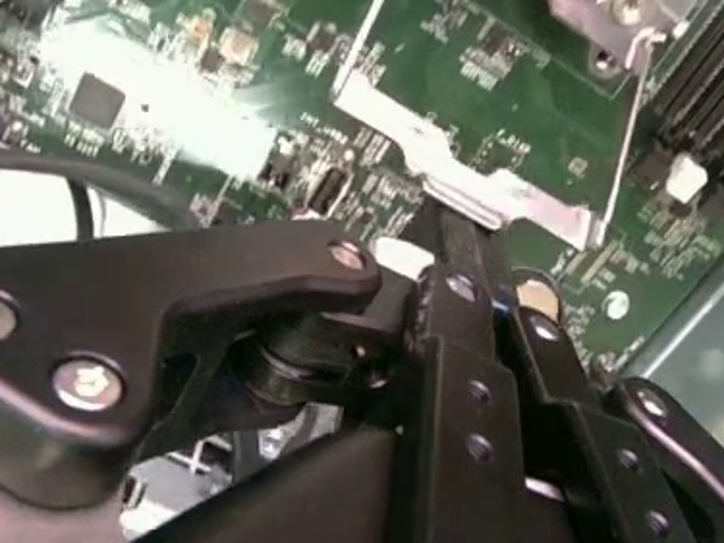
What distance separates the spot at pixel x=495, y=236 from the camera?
160 mm from the camera.

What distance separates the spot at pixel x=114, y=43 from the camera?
187 mm from the camera.

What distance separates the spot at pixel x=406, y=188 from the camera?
204 mm from the camera.

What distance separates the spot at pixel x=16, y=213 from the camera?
221 mm from the camera.

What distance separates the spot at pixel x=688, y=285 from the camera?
216 mm from the camera.

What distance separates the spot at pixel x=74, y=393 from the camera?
68 mm from the camera.

